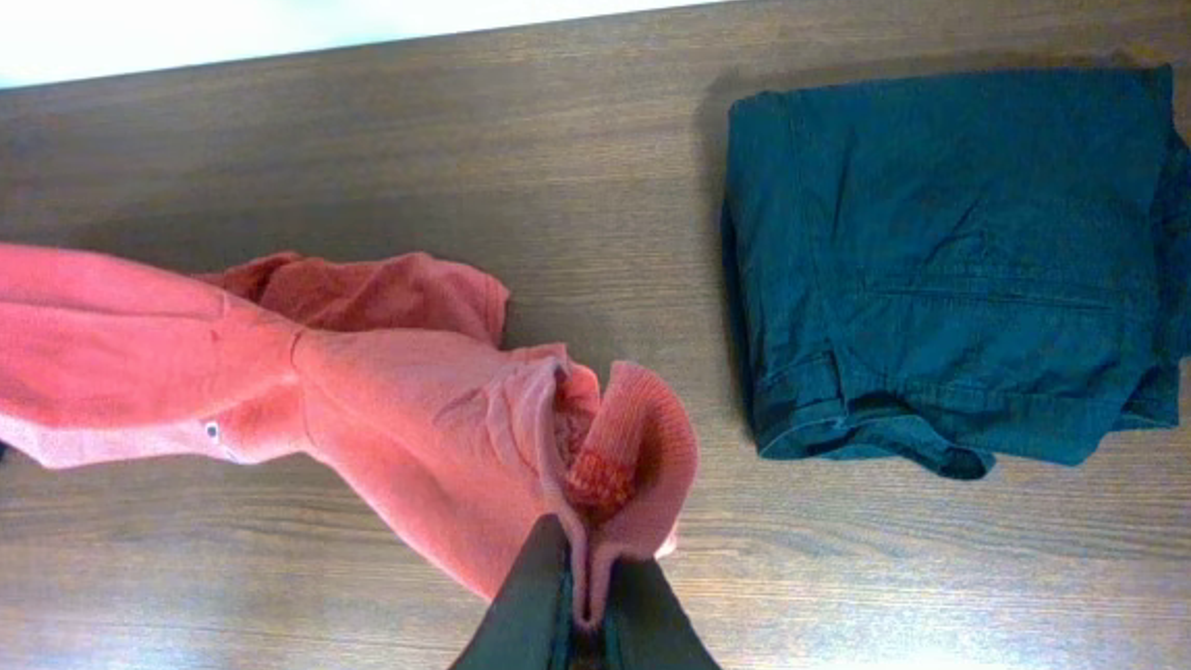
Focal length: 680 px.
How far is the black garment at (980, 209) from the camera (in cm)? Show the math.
Real span ≈ 24.7 cm
Edges: (966, 76), (1007, 452)
Span in the image = √((1007 - 966)² + (452 - 76)²) = 378 px
Depth = focal length · real span / span in the image = 680 · 24.7 / 378 = 44.4 cm
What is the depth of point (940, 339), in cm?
41.9
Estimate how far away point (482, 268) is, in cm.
52.8
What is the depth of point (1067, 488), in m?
0.424
